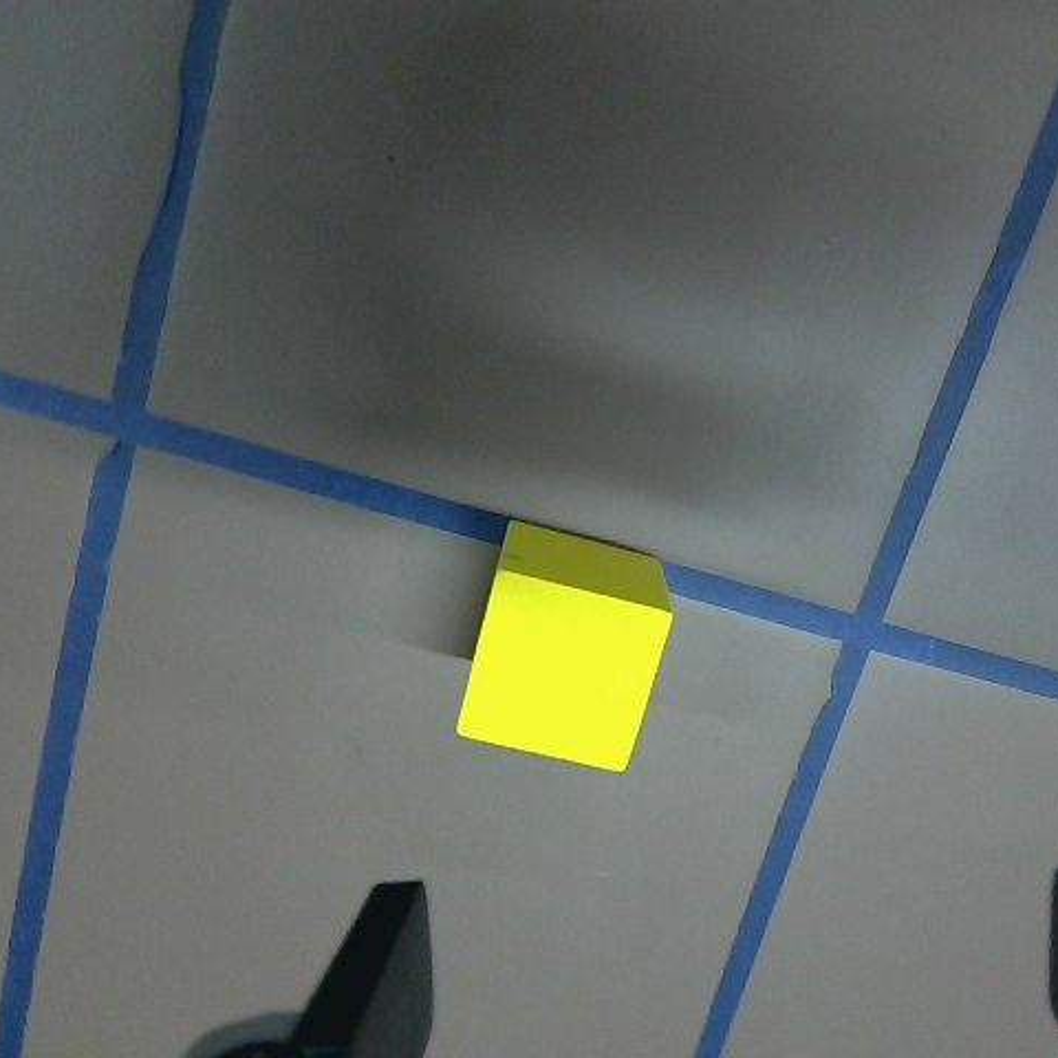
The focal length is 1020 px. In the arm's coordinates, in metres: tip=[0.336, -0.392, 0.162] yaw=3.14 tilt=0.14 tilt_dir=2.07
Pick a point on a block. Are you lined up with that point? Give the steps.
Block: pixel (565, 644)
Where the gripper would land: (671, 640)
Gap right in the image ≈ -0.029 m
Gap up in the image ≈ 0.001 m
Image right, in the arm's axes = (cos(yaw), sin(yaw)) = (cos(3.14), sin(3.14)) = (-1.000, 0.002)
Image up, in the arm's axes = (-sin(yaw), cos(yaw)) = (-0.002, -1.000)
Move = gap right * image right + gap up * image up = -0.029 * (-1.000, 0.002) + 0.001 * (-0.002, -1.000) = (0.029, -0.001) m
Goal = tip + move = (0.336, -0.392) + (0.029, -0.001) = (0.365, -0.393) m
Distance to move = sqrt(0.029^2 + (-0.001)^2) = 0.029 m
Lined up (within 0.02 m)? 0.029 >= 0.02, so no
